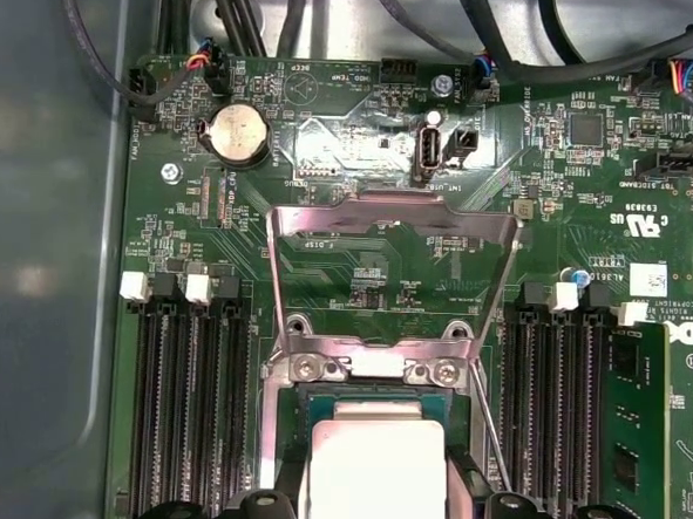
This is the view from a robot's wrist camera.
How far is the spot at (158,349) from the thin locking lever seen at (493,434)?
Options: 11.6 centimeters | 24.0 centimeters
11.6 centimeters
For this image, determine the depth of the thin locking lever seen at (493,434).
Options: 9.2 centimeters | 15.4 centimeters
15.4 centimeters
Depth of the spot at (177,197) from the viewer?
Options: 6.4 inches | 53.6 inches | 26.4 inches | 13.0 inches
6.4 inches
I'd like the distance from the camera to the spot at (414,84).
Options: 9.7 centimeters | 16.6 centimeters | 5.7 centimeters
16.6 centimeters
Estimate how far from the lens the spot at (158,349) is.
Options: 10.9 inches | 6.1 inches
6.1 inches
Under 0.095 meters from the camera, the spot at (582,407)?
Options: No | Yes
No
